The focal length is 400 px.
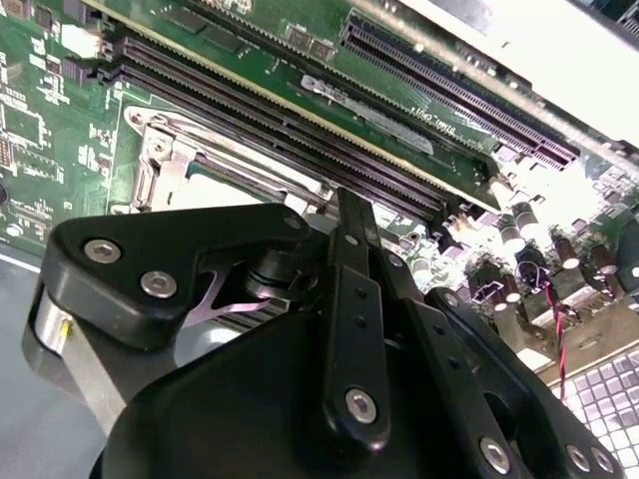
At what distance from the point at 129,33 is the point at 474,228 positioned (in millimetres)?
142

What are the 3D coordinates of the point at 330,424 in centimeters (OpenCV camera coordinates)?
(0.2, 2.9, 6.0)

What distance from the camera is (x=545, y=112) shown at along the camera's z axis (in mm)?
133

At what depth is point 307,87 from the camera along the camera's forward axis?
0.12 metres

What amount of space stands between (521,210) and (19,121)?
0.703 ft

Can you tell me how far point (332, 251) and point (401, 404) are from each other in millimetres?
49

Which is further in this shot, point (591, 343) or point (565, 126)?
point (591, 343)

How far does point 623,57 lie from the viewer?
6.0 centimetres

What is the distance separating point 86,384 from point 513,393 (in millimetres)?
96

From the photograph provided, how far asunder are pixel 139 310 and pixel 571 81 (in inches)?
3.17

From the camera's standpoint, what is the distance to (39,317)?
0.254 feet

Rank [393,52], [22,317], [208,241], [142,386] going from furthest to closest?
[22,317] > [393,52] > [208,241] > [142,386]

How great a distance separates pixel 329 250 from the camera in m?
0.12

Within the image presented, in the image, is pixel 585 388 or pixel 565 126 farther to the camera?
pixel 585 388

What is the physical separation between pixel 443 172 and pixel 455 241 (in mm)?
42

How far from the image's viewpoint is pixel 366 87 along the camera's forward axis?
13.7cm

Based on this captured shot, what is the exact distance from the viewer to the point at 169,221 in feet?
0.30

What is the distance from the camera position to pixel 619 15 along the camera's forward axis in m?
0.11

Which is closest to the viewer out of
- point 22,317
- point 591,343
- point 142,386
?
point 142,386

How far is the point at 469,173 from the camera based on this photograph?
136mm

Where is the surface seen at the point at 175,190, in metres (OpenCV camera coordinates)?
(-0.062, -0.020, 0.170)

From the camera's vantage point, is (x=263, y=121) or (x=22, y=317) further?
(x=22, y=317)

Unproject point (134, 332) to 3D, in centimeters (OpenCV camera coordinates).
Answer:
(-3.3, 1.7, 7.0)
